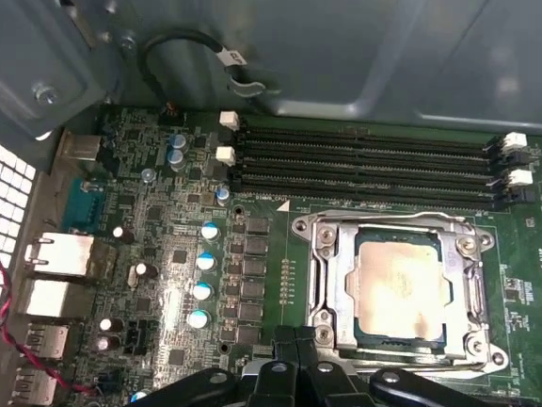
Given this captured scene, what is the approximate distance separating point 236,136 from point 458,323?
5.44 inches

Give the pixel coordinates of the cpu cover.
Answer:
[469,284]

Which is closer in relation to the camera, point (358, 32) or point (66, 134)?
point (358, 32)

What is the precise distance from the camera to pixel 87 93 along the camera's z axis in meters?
0.15

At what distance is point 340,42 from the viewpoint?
15.8cm

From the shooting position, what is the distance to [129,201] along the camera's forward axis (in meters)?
0.19

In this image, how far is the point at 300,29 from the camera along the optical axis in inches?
6.04

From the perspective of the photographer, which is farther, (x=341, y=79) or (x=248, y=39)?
(x=341, y=79)

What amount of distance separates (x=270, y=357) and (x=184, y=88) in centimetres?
13.9

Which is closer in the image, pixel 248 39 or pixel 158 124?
pixel 248 39

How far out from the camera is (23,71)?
0.12m

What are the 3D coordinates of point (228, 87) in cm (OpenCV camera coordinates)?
(-2.2, -5.9, 19.0)

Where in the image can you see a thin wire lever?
(386, 218)

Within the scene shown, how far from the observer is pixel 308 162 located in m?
0.20

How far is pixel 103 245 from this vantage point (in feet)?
0.55

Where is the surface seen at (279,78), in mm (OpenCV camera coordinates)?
(4, -62, 186)

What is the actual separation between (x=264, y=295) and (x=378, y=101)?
11.4cm

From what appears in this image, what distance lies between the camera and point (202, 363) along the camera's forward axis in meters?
0.17

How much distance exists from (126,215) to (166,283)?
41 millimetres
